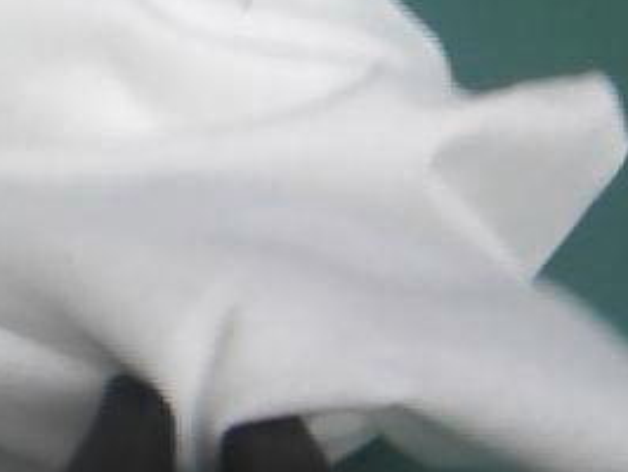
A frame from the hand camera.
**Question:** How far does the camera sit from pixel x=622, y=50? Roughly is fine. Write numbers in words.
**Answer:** Twenty-nine centimetres.

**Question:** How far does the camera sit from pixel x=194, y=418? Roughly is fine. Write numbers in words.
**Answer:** Eleven centimetres.

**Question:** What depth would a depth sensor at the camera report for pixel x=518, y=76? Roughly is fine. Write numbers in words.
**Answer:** Twenty-nine centimetres.

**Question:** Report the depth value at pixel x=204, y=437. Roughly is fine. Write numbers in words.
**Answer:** Eleven centimetres.

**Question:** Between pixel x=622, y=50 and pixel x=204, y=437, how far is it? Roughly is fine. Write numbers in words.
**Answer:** Twenty-one centimetres.

